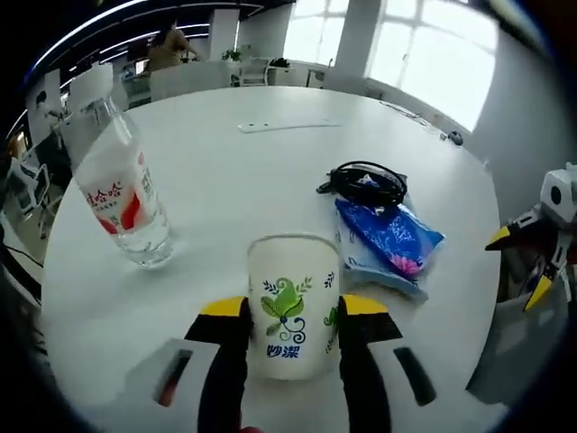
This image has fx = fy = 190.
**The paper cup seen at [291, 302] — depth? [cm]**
8.7 cm

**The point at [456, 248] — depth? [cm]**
22.7 cm

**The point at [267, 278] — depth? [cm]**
9.4 cm

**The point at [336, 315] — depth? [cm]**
9.6 cm

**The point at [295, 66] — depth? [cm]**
303.6 cm

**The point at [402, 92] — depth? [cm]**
181.3 cm

